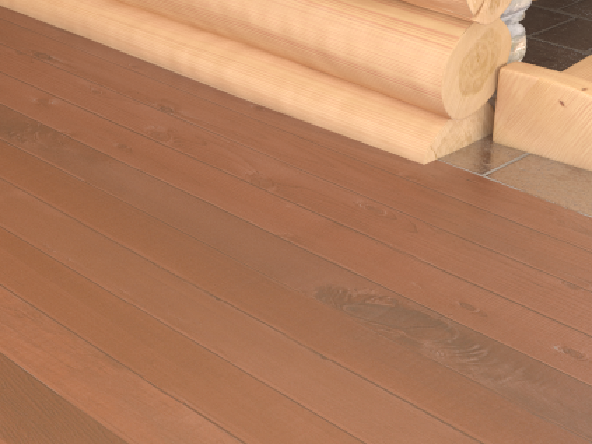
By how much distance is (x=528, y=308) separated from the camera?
3374 mm

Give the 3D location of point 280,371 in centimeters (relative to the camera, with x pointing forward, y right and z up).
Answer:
(308, -4, -37)

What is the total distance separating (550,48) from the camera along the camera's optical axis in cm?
521

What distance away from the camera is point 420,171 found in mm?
4133

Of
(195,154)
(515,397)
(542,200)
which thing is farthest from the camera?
(195,154)

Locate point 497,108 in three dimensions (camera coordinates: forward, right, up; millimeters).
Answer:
(4293, 680, 384)

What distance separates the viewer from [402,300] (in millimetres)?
3397

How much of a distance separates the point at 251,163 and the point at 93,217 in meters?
0.63

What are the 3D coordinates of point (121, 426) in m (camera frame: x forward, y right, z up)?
(2.86, -0.41, -0.48)

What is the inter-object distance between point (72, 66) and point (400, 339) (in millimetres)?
2308

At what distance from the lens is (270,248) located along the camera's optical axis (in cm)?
364

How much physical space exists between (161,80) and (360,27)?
95 centimetres

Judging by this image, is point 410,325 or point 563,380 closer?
point 563,380

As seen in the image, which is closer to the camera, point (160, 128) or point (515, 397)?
point (515, 397)

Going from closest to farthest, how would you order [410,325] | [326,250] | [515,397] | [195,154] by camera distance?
[515,397] < [410,325] < [326,250] < [195,154]

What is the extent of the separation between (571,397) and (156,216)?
141cm

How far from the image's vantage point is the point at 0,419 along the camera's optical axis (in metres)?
2.87

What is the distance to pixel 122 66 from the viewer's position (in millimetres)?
4982

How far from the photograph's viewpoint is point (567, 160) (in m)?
4.19

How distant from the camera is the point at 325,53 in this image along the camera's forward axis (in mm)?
4382

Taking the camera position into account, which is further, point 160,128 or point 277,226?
point 160,128

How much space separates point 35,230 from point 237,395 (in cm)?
105

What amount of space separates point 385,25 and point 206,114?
76cm
